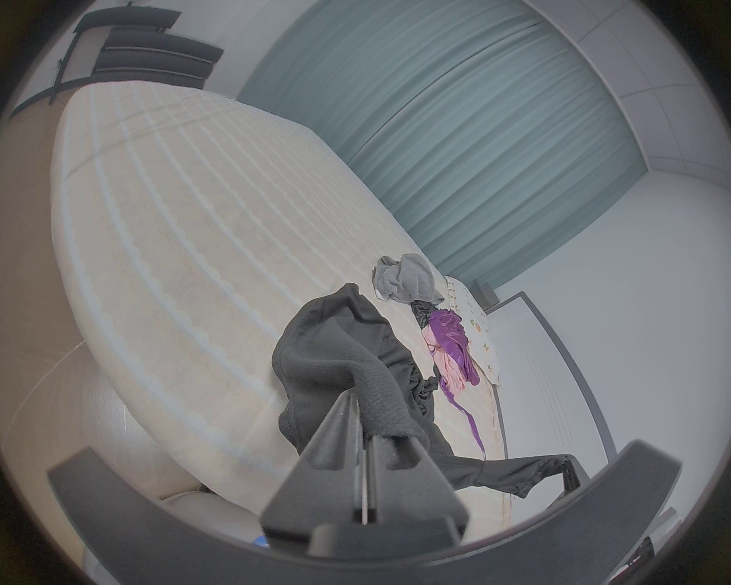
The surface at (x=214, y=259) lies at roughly 0.248m from the camera.
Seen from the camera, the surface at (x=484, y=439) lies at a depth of 0.545m.
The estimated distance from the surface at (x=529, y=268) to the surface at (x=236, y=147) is 2.099m.
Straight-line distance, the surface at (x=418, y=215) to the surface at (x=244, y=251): 1.511m.
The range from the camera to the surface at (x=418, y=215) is 1.537m.
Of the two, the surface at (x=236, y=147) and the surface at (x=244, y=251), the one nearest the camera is the surface at (x=244, y=251).
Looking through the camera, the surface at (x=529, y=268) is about 1.437m away.
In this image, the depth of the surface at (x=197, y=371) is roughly 0.166m.
